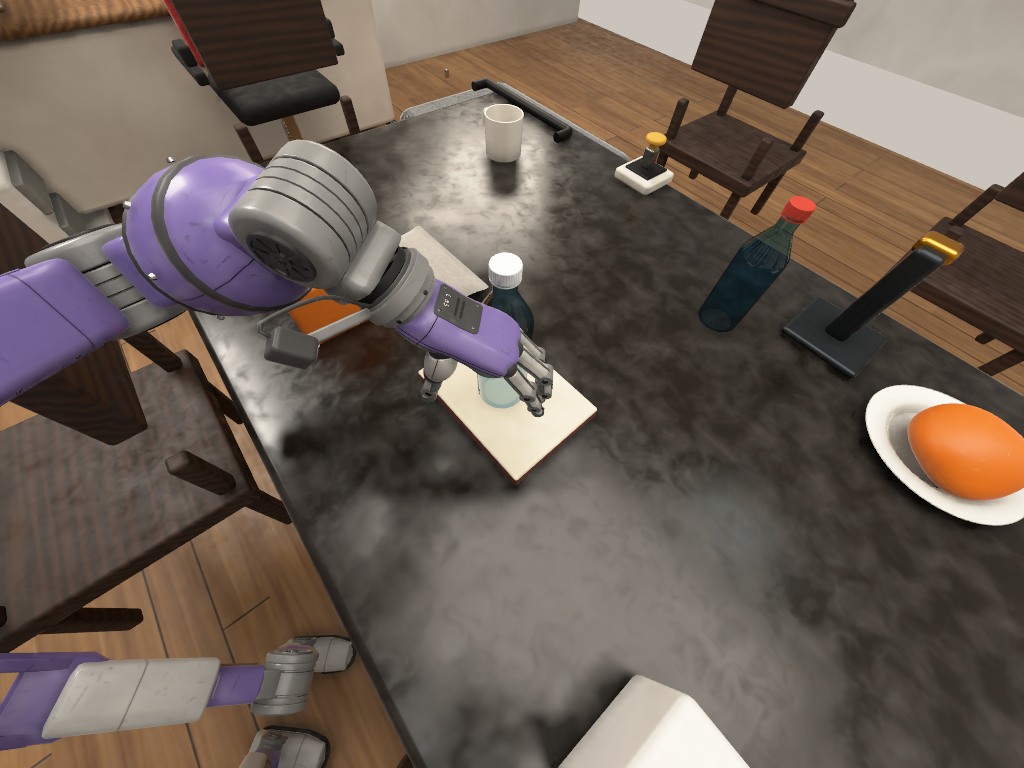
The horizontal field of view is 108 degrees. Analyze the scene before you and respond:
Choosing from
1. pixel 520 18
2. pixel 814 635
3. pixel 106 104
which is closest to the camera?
pixel 814 635

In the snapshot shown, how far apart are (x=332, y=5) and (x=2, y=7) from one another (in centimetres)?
119.3

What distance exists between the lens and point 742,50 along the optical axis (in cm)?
119.5

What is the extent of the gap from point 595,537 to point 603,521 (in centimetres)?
2.3

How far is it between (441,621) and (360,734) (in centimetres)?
86.3

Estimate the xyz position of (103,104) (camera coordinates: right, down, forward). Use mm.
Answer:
(-1749, -1197, 1602)

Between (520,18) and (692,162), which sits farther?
(520,18)

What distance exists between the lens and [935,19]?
10.101 ft

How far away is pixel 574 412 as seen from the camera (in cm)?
53.0

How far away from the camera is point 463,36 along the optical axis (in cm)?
320.8

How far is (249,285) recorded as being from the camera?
26.8cm

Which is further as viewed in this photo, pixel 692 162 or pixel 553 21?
pixel 553 21

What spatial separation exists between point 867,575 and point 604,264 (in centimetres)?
59.9

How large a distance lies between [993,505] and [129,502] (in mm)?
1382

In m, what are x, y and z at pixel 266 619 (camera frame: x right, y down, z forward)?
(-0.692, 0.664, 1.056)

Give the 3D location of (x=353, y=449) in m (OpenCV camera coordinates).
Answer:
(-0.218, 0.090, 0.514)

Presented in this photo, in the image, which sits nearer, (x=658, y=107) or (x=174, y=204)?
(x=174, y=204)

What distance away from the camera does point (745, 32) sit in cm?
116.7

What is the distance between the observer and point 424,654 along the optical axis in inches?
15.69

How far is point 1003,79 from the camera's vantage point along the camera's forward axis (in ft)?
9.779

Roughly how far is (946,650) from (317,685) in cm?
124.9

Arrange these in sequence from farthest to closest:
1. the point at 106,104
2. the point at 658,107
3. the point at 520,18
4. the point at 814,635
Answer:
the point at 520,18 → the point at 658,107 → the point at 106,104 → the point at 814,635

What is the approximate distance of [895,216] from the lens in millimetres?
2212
